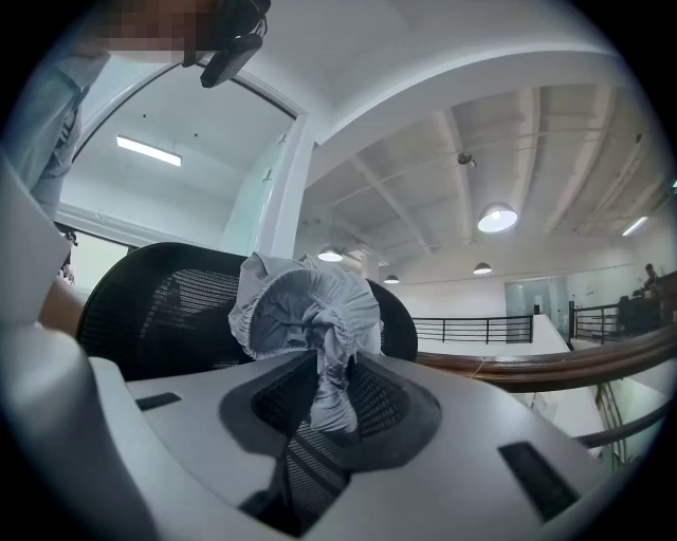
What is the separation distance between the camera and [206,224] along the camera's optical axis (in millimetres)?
2621

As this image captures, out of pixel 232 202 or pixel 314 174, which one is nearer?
pixel 314 174

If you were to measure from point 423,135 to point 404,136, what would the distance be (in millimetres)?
294

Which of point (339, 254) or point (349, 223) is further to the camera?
point (349, 223)

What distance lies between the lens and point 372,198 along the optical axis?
10.341 feet

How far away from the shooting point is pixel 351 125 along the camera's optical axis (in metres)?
0.75

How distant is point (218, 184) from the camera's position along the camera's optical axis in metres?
2.49

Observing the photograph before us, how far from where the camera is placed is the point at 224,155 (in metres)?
1.96

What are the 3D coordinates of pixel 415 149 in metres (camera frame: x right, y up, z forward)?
(1.252, 1.970, 2.027)

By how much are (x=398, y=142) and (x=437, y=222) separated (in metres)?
2.62

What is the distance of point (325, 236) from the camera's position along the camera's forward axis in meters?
4.49

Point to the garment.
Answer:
(333, 391)

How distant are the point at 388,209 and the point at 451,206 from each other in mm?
1512

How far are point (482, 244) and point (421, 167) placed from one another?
3.88 m

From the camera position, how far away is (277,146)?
0.79m

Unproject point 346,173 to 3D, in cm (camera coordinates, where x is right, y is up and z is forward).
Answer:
(17.1, 176.2, 257.7)

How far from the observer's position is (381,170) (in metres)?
2.52
